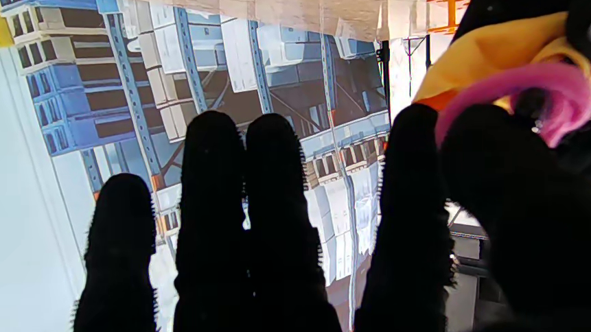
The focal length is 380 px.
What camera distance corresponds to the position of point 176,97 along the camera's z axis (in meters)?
0.486

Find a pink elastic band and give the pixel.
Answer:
[538,92]

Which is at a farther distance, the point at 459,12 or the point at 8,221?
the point at 459,12

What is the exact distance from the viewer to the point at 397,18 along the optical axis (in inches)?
26.17

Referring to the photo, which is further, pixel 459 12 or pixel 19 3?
pixel 459 12

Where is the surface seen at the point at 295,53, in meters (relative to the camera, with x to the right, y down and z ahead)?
(0.000, -0.217, 0.721)

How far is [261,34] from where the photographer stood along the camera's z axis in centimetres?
63.8

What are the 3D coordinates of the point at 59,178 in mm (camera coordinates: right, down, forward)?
(-236, 12, 366)

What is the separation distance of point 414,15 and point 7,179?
0.623 metres

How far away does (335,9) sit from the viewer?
55.6 cm

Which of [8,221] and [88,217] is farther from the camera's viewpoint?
[88,217]

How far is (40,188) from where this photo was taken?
353 millimetres

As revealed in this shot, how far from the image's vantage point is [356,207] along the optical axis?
2.958ft

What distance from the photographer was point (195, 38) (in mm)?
517

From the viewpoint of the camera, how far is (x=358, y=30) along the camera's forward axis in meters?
0.780

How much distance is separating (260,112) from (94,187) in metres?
0.301

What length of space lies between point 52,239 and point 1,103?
0.136 metres

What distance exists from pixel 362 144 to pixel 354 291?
356mm
